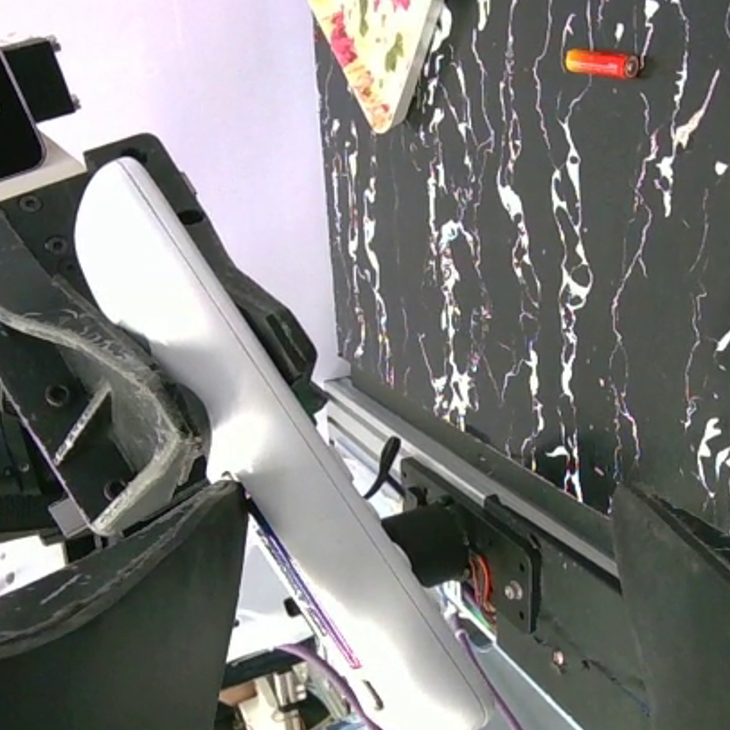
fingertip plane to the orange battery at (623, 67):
24.8 centimeters
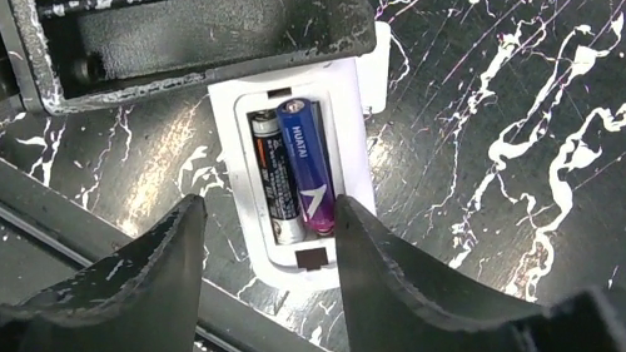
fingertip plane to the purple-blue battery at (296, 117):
1.2 centimeters
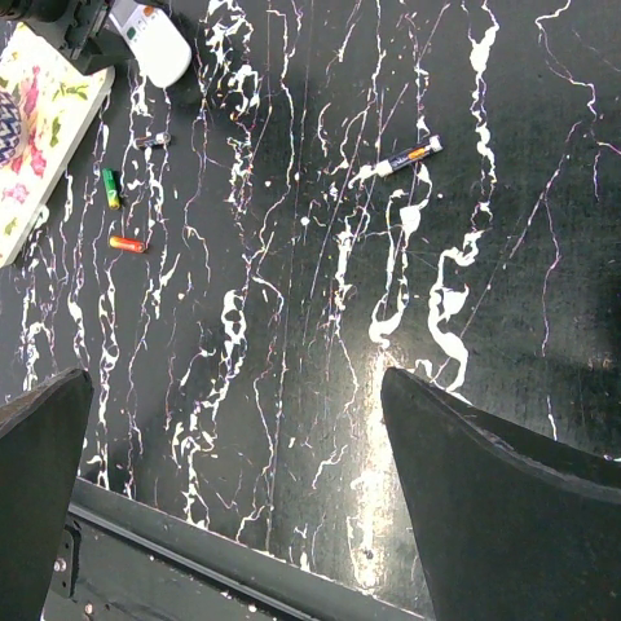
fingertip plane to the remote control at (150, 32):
41.8 centimeters
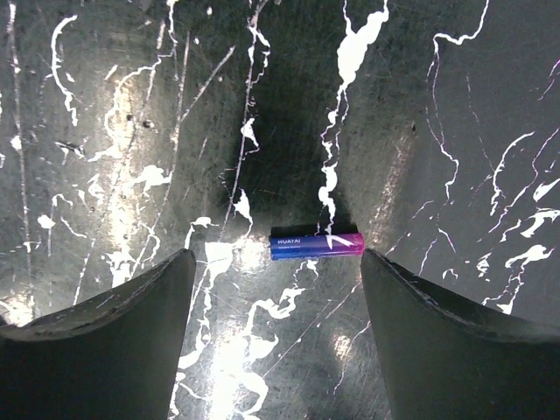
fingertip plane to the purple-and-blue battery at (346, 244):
0.9 centimeters
